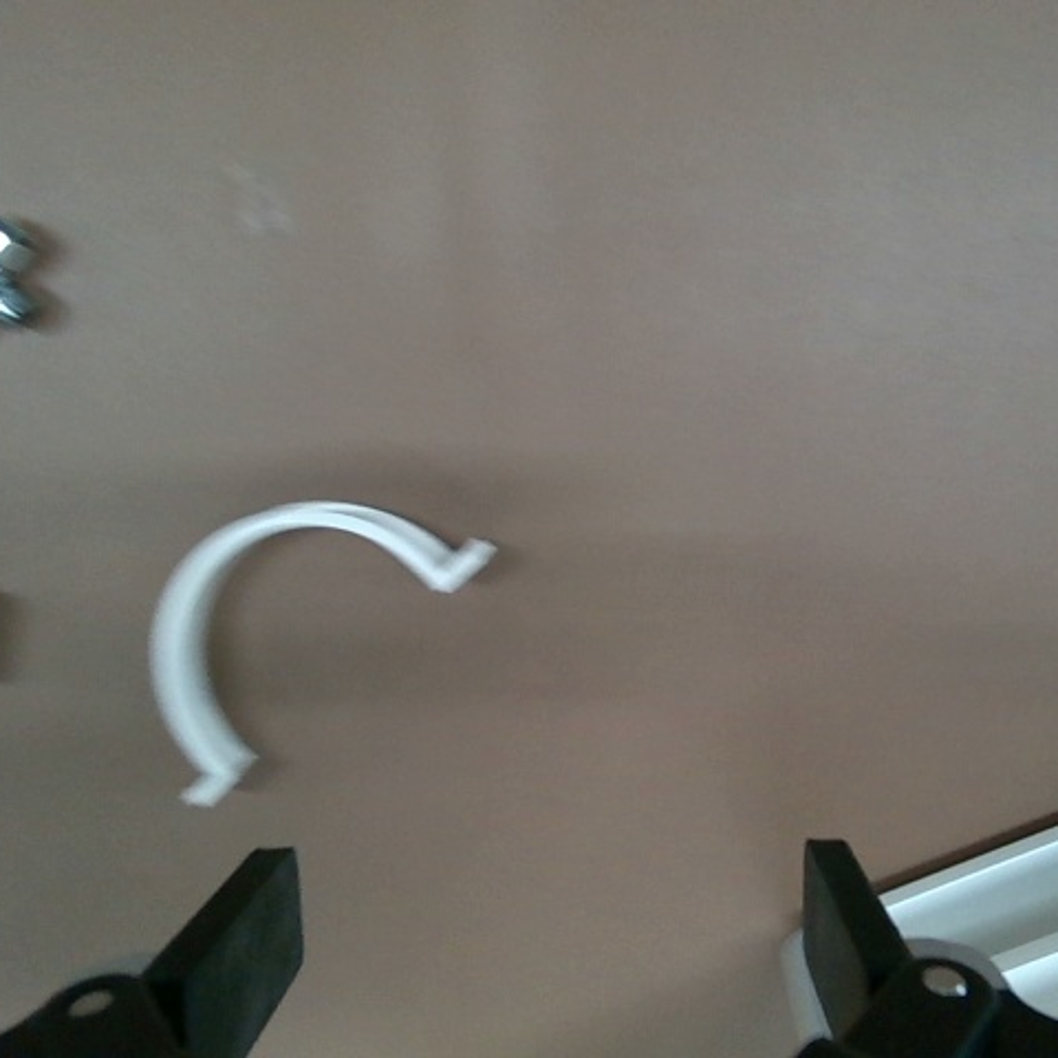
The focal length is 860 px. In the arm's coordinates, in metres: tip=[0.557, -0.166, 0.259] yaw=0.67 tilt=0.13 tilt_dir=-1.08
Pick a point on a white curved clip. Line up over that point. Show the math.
White curved clip: pixel (219, 754)
Going straight down, the gripper lands at: (602, 549)
Error right in the picture ~ -0.195 m
Error up in the picture ~ -0.099 m
Picture right, in the arm's axes = (cos(yaw), sin(yaw)) = (cos(0.67), sin(0.67)) = (0.784, 0.621)
Picture up, in the arm's axes = (-sin(yaw), cos(yaw)) = (-0.621, 0.784)
Move = error right * picture right + error up * picture up = -0.195 * (0.784, 0.621) + (-0.099) * (-0.621, 0.784) = (-0.091, -0.199) m
New position = tip + move = (0.557, -0.166) + (-0.091, -0.199) = (0.466, -0.365) m
Length of the move = sqrt((-0.091)**2 + (-0.199)**2) = 0.219 m
Lined up before moving (within 0.02 m)? 0.219 >= 0.02, so no
